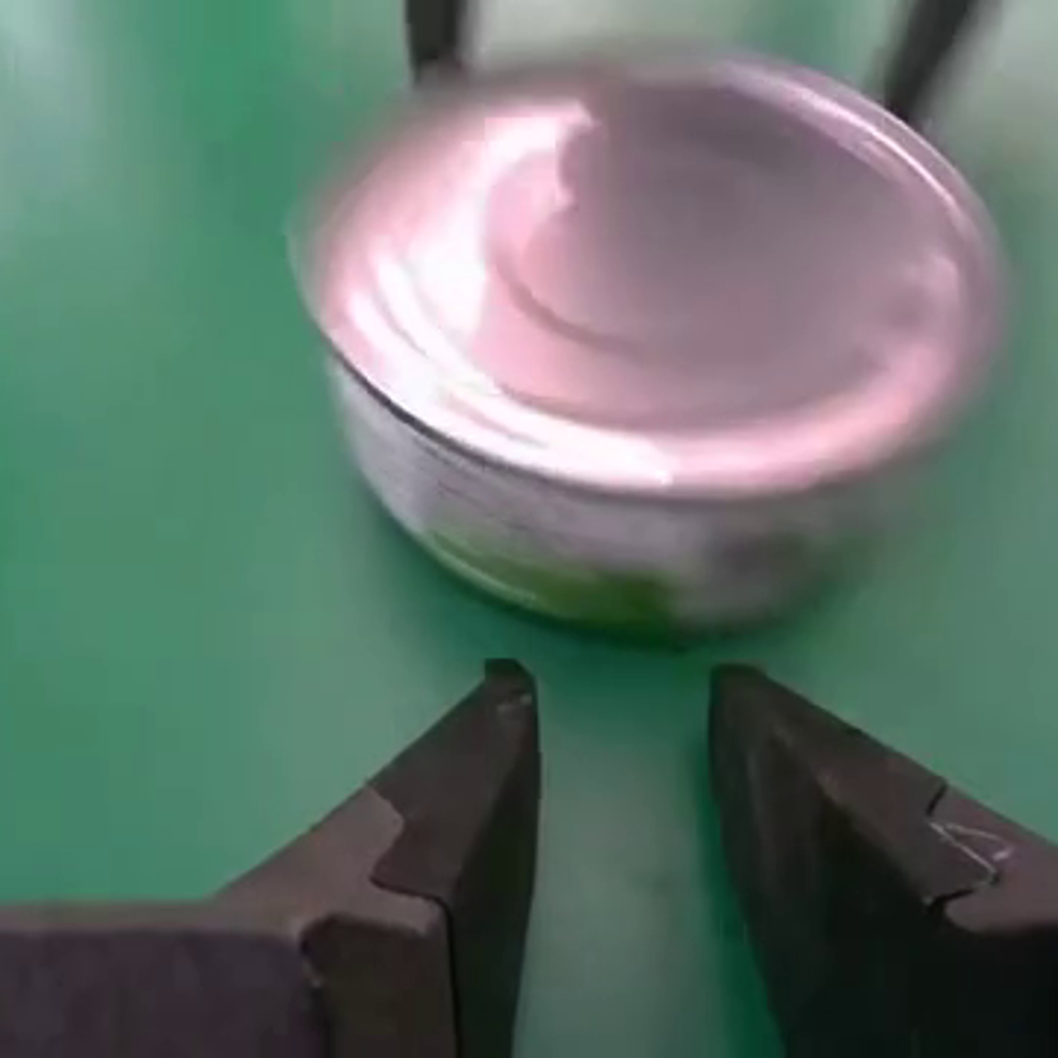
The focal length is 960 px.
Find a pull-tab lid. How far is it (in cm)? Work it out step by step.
Location: (653, 265)
Endpoints: (310, 277), (997, 277)
Span in pixels = 997 − 310 = 687 px
Actual span ≈ 7.9 cm
Depth = focal length × actual span ÷ span in pixels = 960 × 7.9 ÷ 687 = 11.0 cm
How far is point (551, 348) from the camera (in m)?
0.103
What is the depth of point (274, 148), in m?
0.183
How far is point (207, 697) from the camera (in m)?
0.117
